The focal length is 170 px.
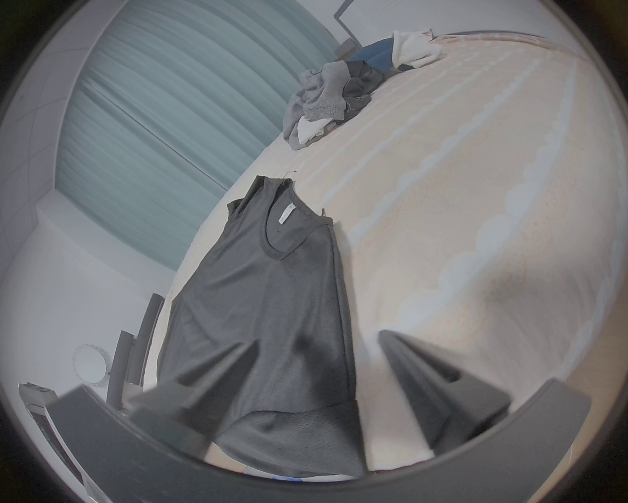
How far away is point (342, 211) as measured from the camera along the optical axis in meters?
0.159

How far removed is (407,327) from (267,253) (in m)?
0.174

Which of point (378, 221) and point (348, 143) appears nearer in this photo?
point (378, 221)

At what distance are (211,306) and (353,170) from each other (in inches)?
11.64

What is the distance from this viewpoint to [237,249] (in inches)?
11.58

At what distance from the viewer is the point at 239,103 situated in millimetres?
1059

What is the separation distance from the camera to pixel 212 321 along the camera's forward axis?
219 mm

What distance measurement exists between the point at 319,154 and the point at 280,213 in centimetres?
13.7

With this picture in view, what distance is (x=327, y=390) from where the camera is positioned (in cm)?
8.0

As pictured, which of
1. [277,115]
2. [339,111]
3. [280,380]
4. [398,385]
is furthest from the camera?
[277,115]

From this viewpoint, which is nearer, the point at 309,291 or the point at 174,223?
the point at 309,291

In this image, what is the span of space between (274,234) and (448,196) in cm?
19.4

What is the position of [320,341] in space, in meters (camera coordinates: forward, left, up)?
(0.101, -0.005, -0.058)

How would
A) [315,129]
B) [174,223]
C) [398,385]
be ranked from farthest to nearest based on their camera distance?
[174,223]
[315,129]
[398,385]

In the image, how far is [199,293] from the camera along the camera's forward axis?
328mm

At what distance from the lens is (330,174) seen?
0.214 metres

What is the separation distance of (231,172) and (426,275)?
179.0 centimetres

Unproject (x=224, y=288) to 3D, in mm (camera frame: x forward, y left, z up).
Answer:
(248, 142, -58)

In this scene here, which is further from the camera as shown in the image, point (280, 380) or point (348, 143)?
point (348, 143)

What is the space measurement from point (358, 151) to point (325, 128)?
7.29 inches

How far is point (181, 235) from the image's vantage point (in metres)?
1.805

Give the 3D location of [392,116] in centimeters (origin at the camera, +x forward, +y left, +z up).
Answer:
(18.8, -11.4, 19.3)

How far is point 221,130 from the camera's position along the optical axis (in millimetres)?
1169
